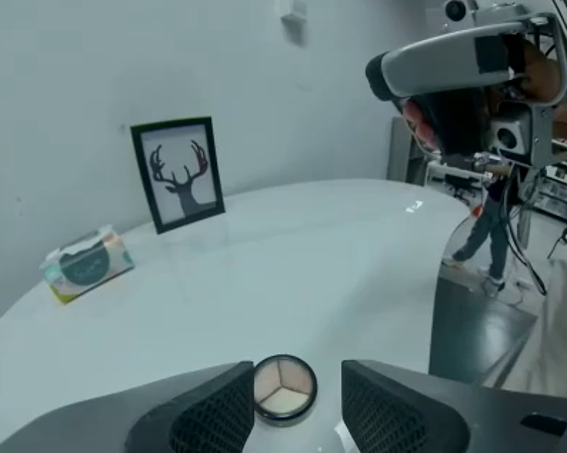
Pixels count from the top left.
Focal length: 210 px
Does the framed deer silhouette appear closer to the camera than the point at x=254, y=120 in this picture?
Yes
What distance is the point at x=407, y=163 from the camera at? A rough figure will do. Answer in a sentence.
The distance from the camera to the point at x=407, y=163 comes out to 137 cm.
Where in the image do you see a round makeup compact, and how far from the camera (in centimeters)?
x=283, y=387, 12 cm
